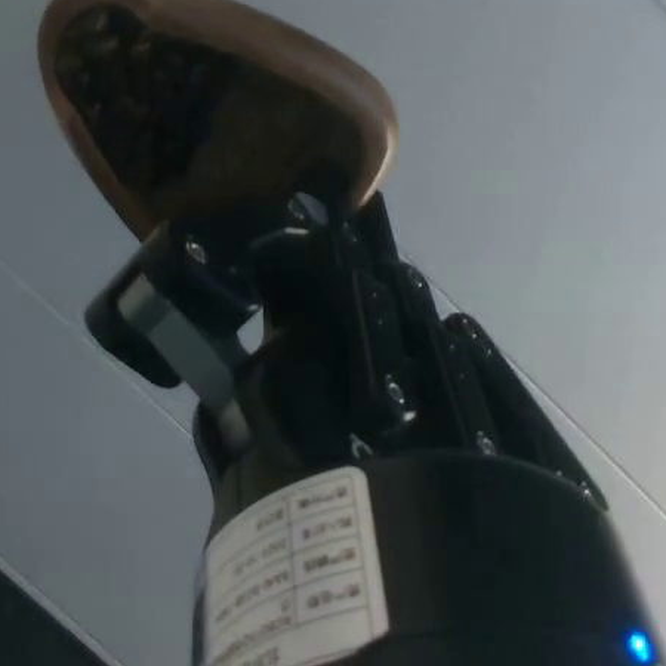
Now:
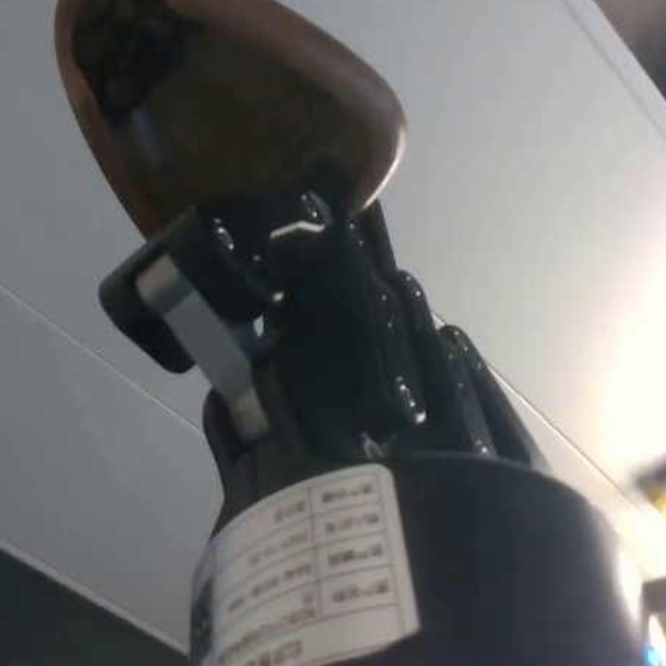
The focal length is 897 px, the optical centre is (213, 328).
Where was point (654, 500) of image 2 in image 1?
out of view
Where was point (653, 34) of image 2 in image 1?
out of view
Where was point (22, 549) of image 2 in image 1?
out of view
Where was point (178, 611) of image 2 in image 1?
out of view
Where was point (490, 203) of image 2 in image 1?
out of view
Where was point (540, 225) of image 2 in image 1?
out of view
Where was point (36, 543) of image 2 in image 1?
out of view
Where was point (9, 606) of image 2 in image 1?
out of view
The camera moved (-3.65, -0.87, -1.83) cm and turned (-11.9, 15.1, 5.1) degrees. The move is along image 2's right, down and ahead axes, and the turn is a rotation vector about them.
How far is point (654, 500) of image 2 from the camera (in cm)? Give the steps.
Same point in image 1: out of view, so can't triangulate
Depth ~ 168.7 cm
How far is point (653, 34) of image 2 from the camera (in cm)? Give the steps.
Same point in image 1: out of view, so can't triangulate
Depth ~ 127.6 cm
